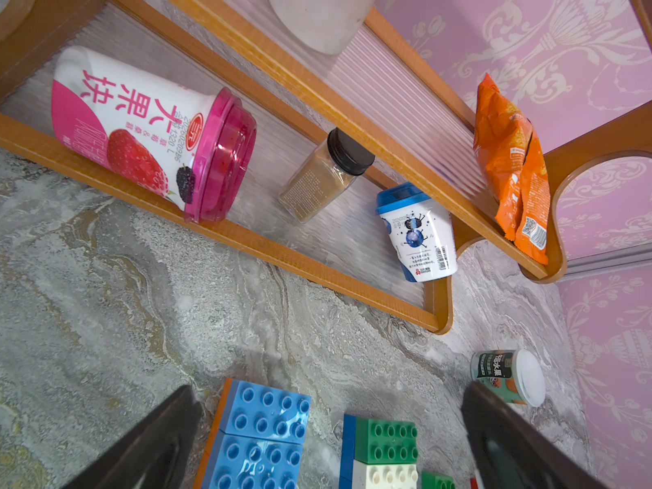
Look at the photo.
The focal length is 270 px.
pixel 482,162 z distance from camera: 10.1 in
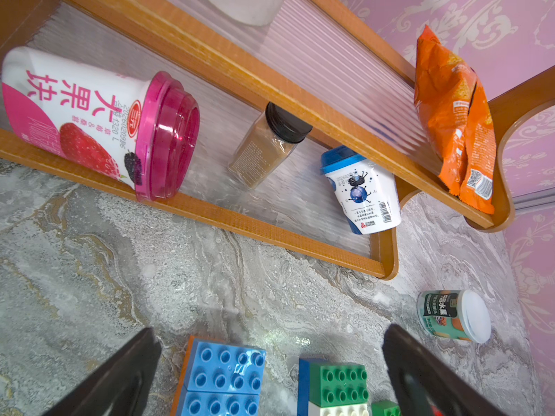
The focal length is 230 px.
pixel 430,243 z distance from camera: 18.8 in
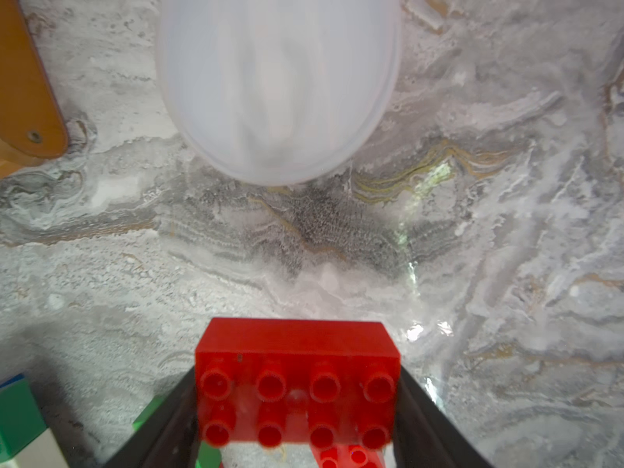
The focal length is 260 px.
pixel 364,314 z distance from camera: 5.9 in
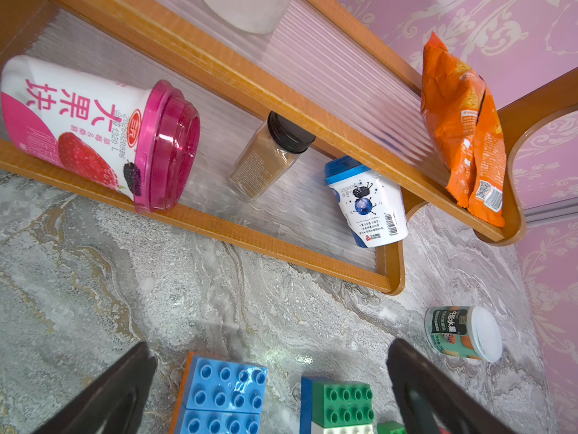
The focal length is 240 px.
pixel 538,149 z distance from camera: 21.9 in
